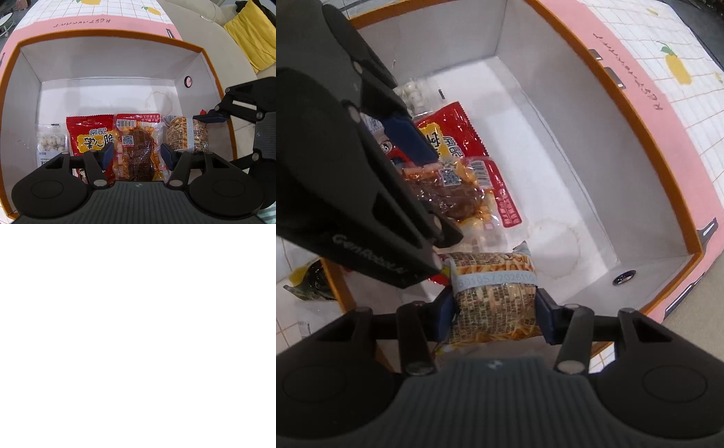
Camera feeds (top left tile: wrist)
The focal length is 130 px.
Q: Does the red bag at (90, 132) appear closer to the camera than the box floor at (103, 96) in this picture?
A: Yes
Q: Could you estimate how far the noodle-print pack at (186, 135) is from the camera?
A: 15 centimeters
Q: For this image, is the camera closer to point (176, 143) or not, when compared with point (61, 30)?
A: Yes
